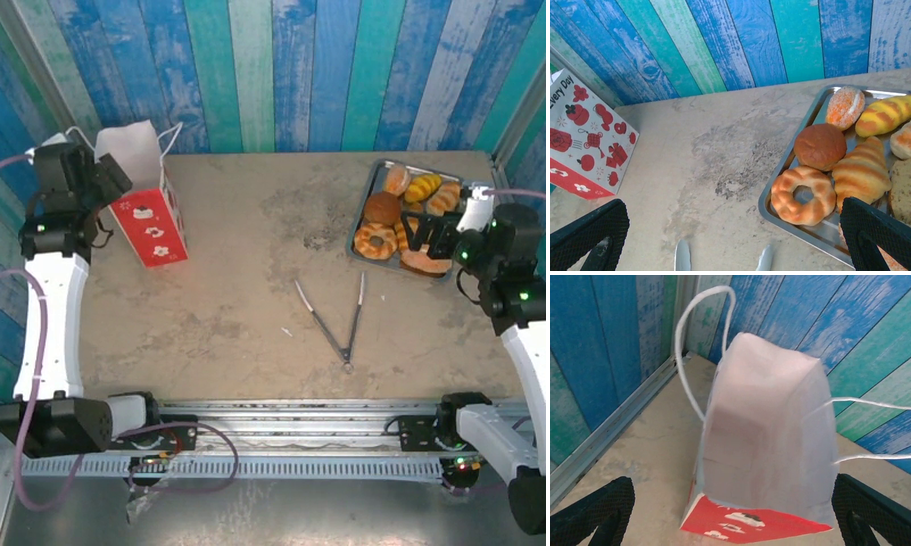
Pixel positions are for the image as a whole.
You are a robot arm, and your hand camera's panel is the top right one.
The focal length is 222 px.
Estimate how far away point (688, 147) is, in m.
0.58
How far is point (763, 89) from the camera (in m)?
0.62
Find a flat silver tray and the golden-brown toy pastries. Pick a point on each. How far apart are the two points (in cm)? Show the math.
Flat silver tray: pixel (765, 204), depth ≈ 39.8 cm
Golden-brown toy pastries: pixel (819, 147), depth ≈ 38.4 cm
Gap across the image ≈ 14.0 cm
Depth gap = 39.8 − 38.4 = 1.4 cm
Distance = √(gap across the image² + depth gap²) = √(14.0² + 1.4²) = 14.1 cm
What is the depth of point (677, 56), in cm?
65.0
